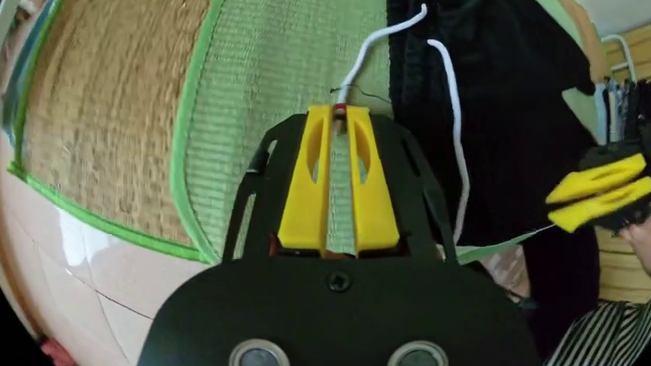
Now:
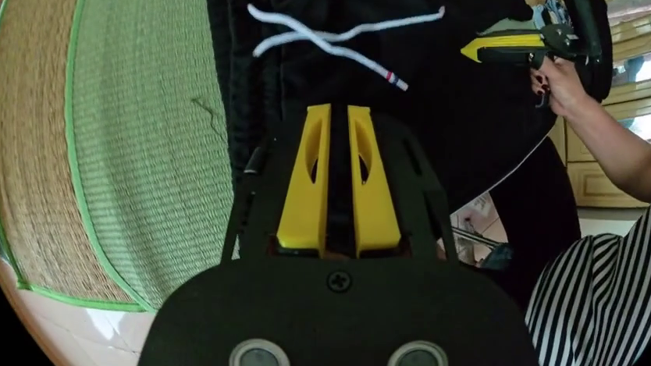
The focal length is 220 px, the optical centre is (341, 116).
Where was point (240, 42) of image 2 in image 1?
[416, 29]
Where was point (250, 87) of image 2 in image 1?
[420, 66]
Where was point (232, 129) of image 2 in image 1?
[399, 93]
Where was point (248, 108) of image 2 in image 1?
[416, 81]
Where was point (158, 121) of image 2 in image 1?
[323, 63]
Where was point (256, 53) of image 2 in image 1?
[427, 42]
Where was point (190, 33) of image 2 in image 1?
[366, 5]
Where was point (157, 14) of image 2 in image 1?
out of view
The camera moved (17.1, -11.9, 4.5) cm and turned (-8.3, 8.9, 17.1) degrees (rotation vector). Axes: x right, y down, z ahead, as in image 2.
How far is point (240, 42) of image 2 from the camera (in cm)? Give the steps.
Match in image 1: (416, 29)
Lens distortion: too large to triangulate
Estimated depth ≈ 30.0 cm
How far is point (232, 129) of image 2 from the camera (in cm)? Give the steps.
Match in image 1: (399, 93)
Lens distortion: too large to triangulate
Estimated depth ≈ 28.9 cm
